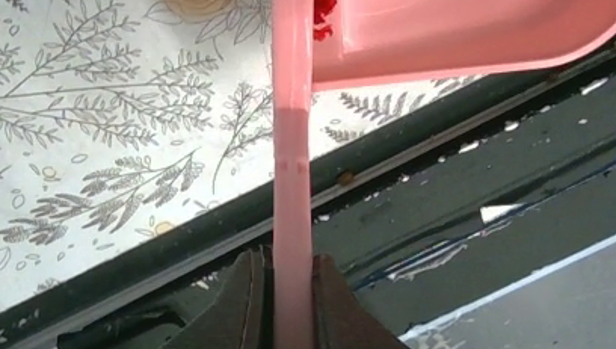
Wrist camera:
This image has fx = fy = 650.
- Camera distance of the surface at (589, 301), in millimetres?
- I'd estimate 455 mm.
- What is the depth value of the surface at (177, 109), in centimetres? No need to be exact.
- I'd say 31 cm.
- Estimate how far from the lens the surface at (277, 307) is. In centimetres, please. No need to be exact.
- That's 11 cm.
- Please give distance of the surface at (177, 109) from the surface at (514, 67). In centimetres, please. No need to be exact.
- Just about 15 cm.
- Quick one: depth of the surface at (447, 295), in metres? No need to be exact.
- I'd say 0.42 m.
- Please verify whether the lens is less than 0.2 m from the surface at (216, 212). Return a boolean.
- False
